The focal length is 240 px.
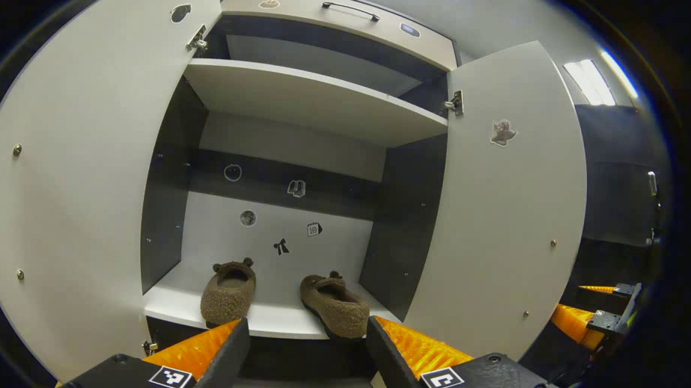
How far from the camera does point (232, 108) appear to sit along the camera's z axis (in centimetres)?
50.4

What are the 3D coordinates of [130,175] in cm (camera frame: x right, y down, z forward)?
(-25.5, -3.5, 20.1)

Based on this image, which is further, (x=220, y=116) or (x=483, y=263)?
(x=220, y=116)

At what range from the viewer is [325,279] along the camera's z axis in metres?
0.42

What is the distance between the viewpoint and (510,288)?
0.24m

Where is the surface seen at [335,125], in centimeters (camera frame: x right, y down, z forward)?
(-2.1, -19.5, 57.3)

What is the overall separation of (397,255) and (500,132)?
363mm

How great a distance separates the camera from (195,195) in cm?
50.7

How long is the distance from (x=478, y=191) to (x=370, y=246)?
0.37 m

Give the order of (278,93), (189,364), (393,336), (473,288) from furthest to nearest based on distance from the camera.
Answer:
(278,93) → (473,288) → (393,336) → (189,364)

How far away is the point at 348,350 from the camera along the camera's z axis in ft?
1.72

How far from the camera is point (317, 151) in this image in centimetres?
62.8

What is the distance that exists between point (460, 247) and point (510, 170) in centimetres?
16.2

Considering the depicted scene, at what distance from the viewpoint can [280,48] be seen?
47.3cm

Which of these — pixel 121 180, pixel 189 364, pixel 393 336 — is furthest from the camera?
pixel 121 180

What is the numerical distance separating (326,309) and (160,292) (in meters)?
0.32

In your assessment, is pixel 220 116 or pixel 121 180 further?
pixel 220 116

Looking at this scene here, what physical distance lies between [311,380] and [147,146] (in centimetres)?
60.2

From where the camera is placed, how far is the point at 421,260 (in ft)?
1.41

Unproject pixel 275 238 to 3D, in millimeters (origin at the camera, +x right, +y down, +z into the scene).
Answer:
(-176, 126, 576)

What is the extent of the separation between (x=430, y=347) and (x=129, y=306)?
14.10 inches

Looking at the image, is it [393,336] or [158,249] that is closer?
[393,336]

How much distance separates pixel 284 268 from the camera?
0.58 m
